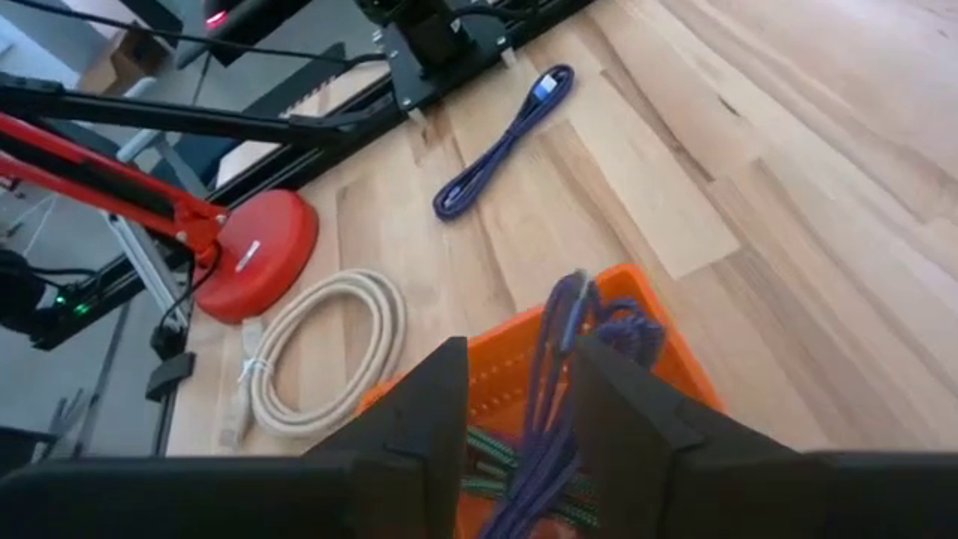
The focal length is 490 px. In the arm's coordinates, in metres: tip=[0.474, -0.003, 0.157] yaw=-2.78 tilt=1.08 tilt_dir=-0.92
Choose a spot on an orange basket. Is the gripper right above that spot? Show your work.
Orange basket: pixel (503, 346)
Going straight down, the gripper lands at: (664, 501)
Gap right in the image ≈ -0.049 m
Gap up in the image ≈ 0.062 m
Image right, in the arm's axes = (cos(yaw), sin(yaw)) = (cos(-2.78), sin(-2.78)) = (-0.935, -0.354)
Image up, in the arm's axes = (-sin(yaw), cos(yaw)) = (0.354, -0.935)
Move = gap right · image right + gap up · image up = -0.049 · (-0.935, -0.354) + 0.062 · (0.354, -0.935) = (0.068, -0.041) m
New position = tip + move = (0.474, -0.003) + (0.068, -0.041) = (0.542, -0.044) m
Length of the move = √(0.068² + (-0.041)²) = 0.079 m
Lined up (within 0.02 m)? 0.079 ≥ 0.02, so no
